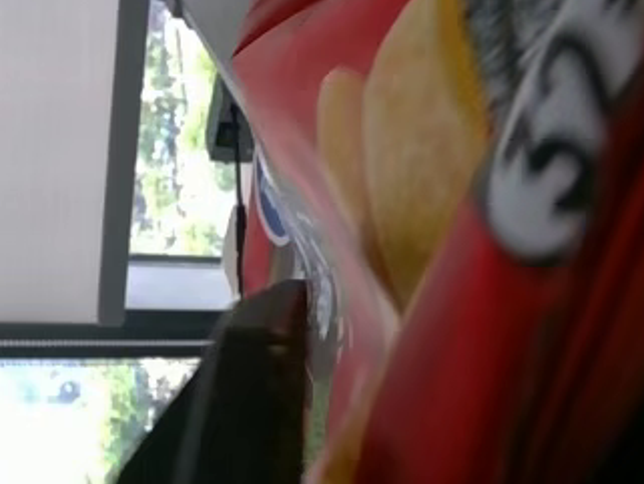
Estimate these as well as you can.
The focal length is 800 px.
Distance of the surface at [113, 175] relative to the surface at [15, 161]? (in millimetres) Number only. 103
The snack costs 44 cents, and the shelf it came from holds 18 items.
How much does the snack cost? 44 cents
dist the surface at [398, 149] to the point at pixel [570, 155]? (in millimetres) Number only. 19
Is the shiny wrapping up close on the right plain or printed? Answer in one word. Printed
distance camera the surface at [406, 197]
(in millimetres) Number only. 71
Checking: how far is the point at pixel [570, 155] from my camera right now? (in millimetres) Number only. 56
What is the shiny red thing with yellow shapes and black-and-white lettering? A piece of printed plastic packaging
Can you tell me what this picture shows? A blurry close-up of shiny red and yellow packaging with a dark object beside it, in front of windows with bright greenery outside.
